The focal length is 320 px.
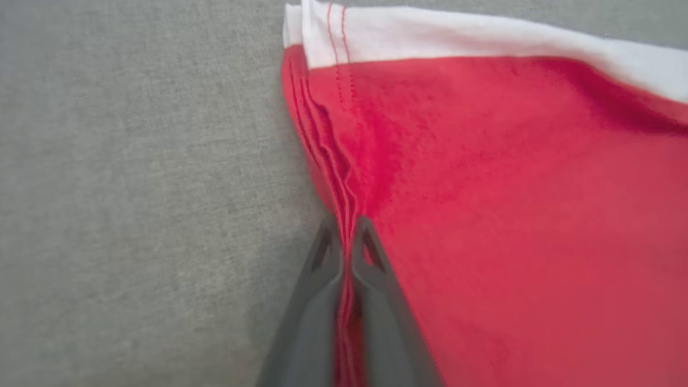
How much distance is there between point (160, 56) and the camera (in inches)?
4.48

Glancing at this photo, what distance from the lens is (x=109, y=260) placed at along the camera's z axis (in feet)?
0.306

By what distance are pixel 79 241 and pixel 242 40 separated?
3.44 inches

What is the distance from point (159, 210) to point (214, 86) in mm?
47

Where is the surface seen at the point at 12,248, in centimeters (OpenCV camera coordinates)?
(-9.3, 1.5, 8.8)

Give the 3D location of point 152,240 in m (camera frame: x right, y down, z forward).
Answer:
(-0.058, 0.014, 0.097)

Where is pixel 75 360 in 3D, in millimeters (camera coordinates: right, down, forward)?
(-73, 46, 85)

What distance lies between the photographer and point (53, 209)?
3.66 inches

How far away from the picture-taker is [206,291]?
0.097m

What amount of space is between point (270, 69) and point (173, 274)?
8.0 centimetres

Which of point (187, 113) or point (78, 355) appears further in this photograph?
point (187, 113)

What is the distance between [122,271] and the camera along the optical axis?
0.093m

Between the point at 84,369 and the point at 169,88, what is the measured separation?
0.292 feet

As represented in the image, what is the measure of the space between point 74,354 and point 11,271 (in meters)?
0.029

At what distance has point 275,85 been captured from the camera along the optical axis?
121mm

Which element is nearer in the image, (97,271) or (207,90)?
(97,271)

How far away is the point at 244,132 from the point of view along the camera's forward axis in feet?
0.372

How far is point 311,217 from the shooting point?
0.111 meters

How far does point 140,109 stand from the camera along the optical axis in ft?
0.351

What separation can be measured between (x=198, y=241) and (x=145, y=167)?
0.096 feet

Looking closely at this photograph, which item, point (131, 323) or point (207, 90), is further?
point (207, 90)
